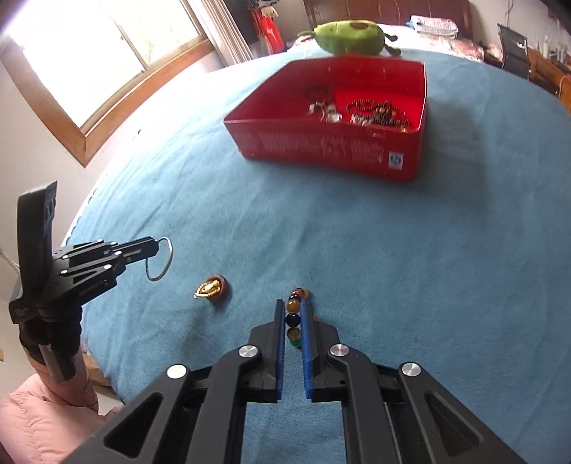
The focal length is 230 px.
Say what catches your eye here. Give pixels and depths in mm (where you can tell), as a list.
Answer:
- green plush toy (348, 33)
- open red tin (329, 151): 246 mm
- silver bangle (161, 261)
- pink sleeve (34, 424)

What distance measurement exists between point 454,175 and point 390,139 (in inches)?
3.91

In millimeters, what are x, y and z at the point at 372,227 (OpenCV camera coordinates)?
(84, -5, 214)

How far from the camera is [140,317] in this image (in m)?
0.249

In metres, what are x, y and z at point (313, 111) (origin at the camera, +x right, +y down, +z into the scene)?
(0.042, -0.190, 0.329)

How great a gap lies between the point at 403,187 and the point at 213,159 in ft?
0.963

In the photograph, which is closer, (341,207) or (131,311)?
(341,207)

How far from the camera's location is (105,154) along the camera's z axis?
1.086 m

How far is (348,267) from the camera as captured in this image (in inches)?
8.00

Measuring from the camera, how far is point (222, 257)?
25.4 centimetres

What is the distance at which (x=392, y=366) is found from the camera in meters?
0.147

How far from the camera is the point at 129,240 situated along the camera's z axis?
0.341 metres

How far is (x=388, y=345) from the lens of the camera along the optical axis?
158 millimetres

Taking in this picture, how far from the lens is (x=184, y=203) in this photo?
327 millimetres

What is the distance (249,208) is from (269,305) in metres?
0.121

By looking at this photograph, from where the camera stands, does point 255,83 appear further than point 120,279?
Yes

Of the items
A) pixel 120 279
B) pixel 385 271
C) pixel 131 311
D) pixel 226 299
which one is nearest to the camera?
pixel 385 271

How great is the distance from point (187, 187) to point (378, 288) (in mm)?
310
